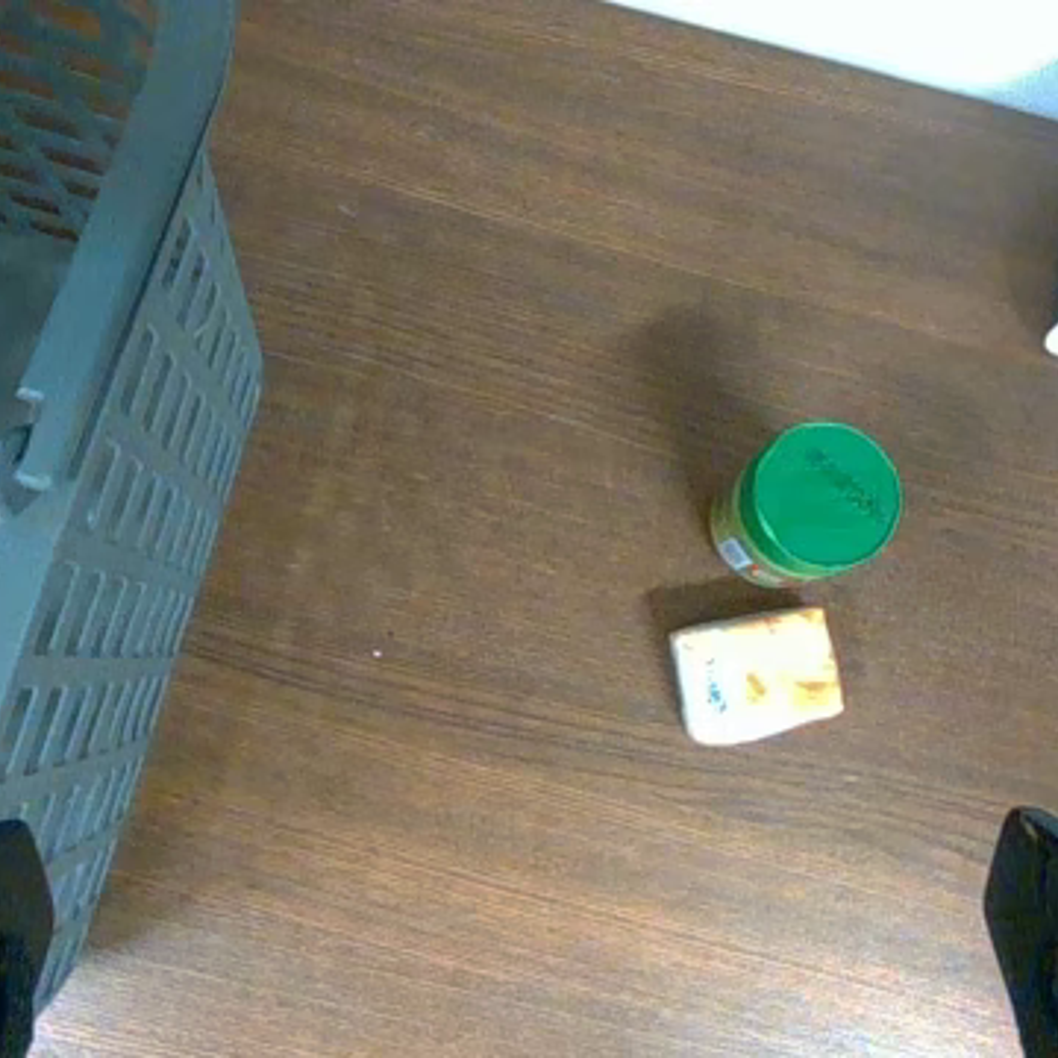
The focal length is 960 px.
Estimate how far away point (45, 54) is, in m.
0.348
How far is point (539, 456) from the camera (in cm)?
50.5
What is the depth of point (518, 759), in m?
0.478
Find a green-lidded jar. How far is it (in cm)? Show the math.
Location: (806, 512)
Edges: (758, 459), (862, 563)
Apparent size = sqrt((862 - 758)**2 + (563 - 459)**2) = 147 px
True size ~ 6.4 cm
Depth = focal length * true size / apparent size = 960 * 6.4 / 147 = 41.8 cm
